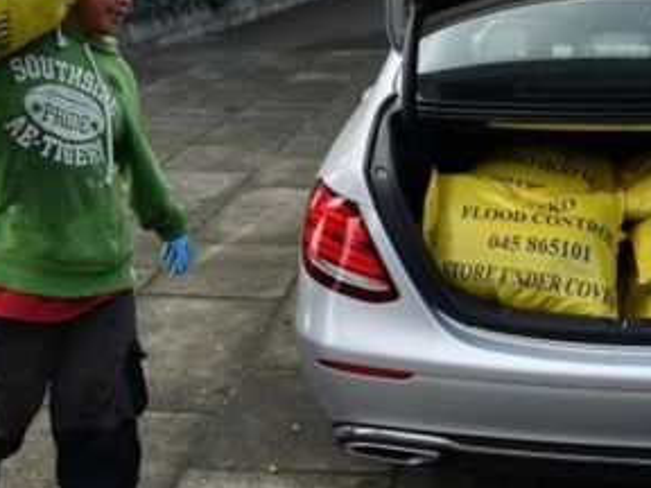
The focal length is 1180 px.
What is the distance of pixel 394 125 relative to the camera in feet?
10.7

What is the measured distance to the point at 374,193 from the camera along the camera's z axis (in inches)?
115

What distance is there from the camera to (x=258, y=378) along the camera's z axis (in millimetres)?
4122

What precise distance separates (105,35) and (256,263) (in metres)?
2.58

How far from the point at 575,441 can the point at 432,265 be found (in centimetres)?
54

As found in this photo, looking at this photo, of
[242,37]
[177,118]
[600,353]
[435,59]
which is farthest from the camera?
[242,37]

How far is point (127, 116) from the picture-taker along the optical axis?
297cm

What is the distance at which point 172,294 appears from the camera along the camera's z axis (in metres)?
4.99

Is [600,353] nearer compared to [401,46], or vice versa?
[600,353]

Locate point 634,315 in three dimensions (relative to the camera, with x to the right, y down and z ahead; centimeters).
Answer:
(83, 19, 316)

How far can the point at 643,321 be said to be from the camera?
2894mm

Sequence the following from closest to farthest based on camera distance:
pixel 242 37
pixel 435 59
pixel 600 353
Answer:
pixel 600 353
pixel 435 59
pixel 242 37

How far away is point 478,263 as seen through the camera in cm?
306

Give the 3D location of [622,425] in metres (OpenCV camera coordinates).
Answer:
(0.67, 0.41, 2.65)

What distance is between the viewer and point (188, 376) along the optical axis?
417cm

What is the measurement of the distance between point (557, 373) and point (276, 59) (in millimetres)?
9804

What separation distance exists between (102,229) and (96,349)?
0.94 ft

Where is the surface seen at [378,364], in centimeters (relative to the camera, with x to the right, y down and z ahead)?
(13, 28, 281)

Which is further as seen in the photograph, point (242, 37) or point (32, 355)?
point (242, 37)

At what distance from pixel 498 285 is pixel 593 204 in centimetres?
49

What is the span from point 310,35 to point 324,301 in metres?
11.7

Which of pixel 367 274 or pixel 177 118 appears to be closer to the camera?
pixel 367 274

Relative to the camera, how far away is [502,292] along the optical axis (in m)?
3.01
